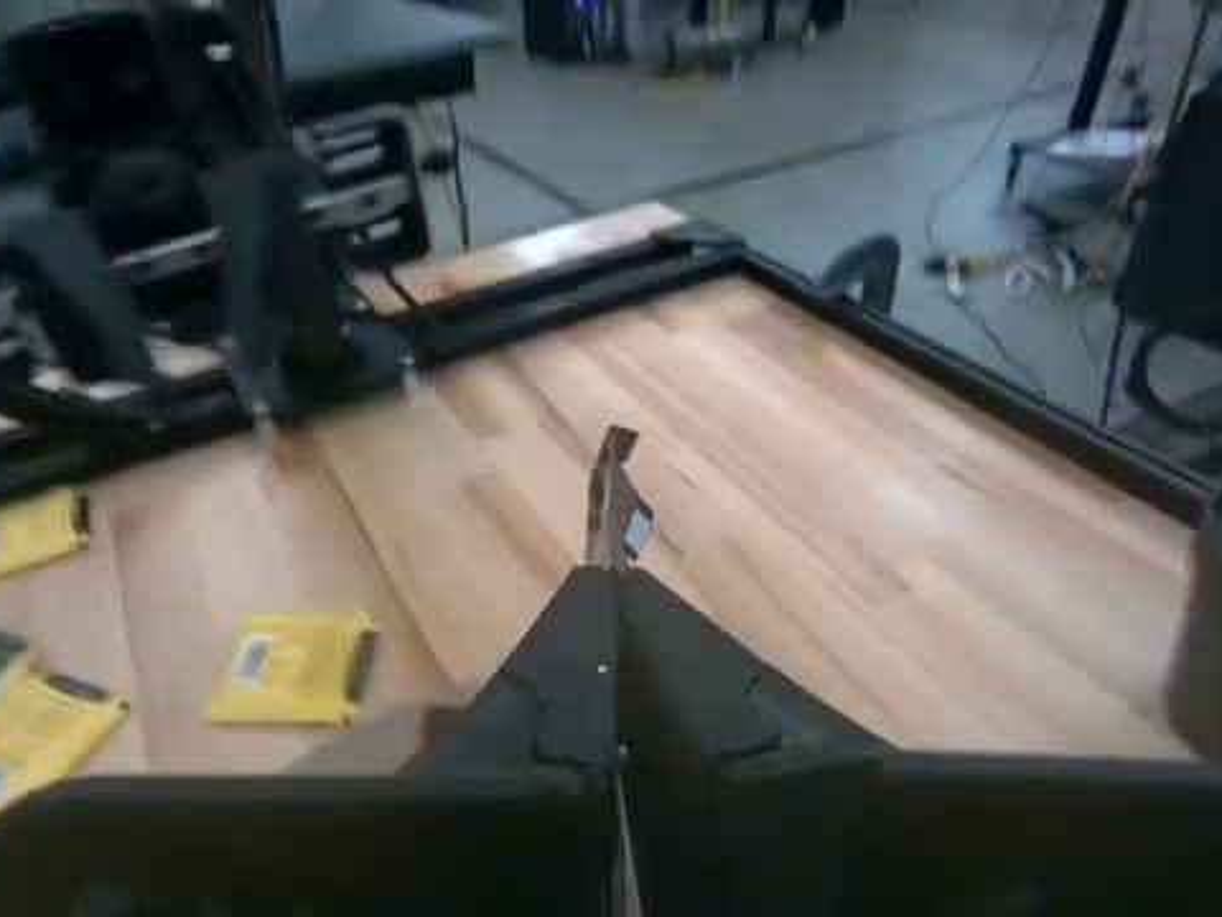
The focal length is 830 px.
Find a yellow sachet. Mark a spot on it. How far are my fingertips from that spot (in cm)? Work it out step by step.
Where the fingertips would meet: pixel (609, 604), depth ≈ 10.9 cm
Yellow sachet: pixel (301, 658), depth ≈ 40.7 cm
Forward = object depth - fingertip depth = 40.7 - 10.9 = 29.8 cm
Right of the fingertips ≈ -12.3 cm
Down from the fingertips ≈ 7.8 cm
Straight-line distance = √(forward² + right² + down²) = √(29.8² + (-12.3)² + 7.8²) = 33.2 cm
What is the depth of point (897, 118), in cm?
366.5
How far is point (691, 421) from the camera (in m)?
0.552
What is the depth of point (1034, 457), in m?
0.497
